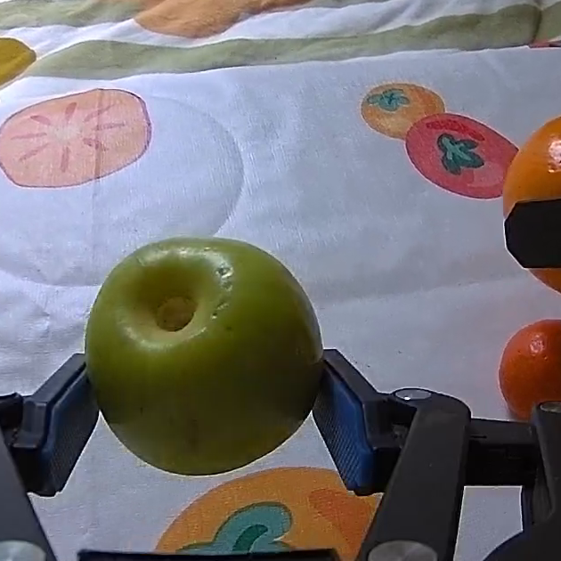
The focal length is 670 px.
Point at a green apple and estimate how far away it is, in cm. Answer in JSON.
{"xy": [203, 353], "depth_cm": 11.9}
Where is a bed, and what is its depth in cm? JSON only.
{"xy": [308, 170], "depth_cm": 30.3}
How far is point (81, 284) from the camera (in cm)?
26.1
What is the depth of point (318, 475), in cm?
20.0
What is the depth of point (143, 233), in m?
0.280
